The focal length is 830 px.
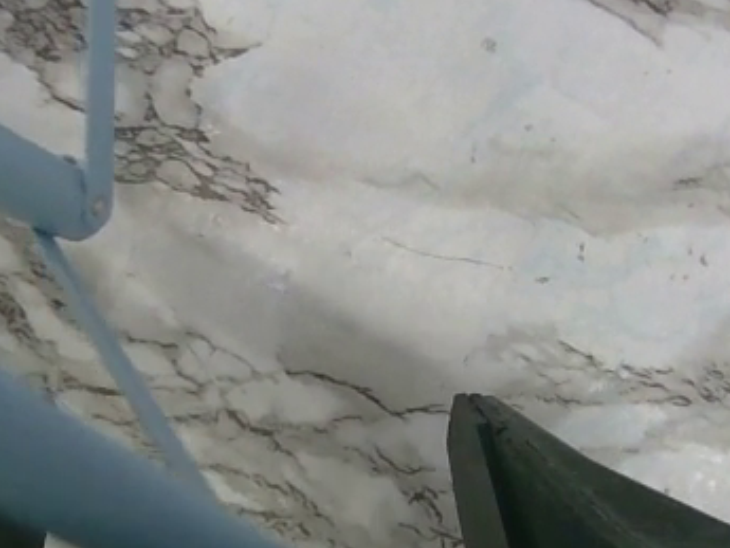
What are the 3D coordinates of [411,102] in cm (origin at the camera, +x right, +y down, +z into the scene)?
(1.3, -5.1, 25.4)

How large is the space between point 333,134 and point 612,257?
0.089 meters

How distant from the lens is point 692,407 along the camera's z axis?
0.227 metres

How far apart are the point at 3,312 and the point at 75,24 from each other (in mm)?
101

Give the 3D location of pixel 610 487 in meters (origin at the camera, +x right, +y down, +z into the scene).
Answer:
(0.029, 0.025, 0.100)

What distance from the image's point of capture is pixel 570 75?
24.7cm

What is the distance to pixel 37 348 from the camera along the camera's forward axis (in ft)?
0.861

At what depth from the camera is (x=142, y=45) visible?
0.896 feet

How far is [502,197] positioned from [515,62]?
0.134ft

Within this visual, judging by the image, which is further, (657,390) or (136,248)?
(136,248)

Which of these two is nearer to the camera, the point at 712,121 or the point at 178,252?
the point at 712,121

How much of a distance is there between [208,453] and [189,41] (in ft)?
0.437

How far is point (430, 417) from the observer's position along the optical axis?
0.238 meters

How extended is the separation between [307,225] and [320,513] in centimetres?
8.6

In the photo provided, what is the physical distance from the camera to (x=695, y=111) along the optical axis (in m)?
0.239

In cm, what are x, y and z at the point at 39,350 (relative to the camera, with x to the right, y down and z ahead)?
(-10.7, 2.5, 26.2)

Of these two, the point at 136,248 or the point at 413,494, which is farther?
the point at 136,248

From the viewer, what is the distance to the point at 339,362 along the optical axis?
9.63 inches

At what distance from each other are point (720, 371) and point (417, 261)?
8.6 centimetres

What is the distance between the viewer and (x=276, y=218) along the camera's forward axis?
25.5cm

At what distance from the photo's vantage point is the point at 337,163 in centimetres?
25.5
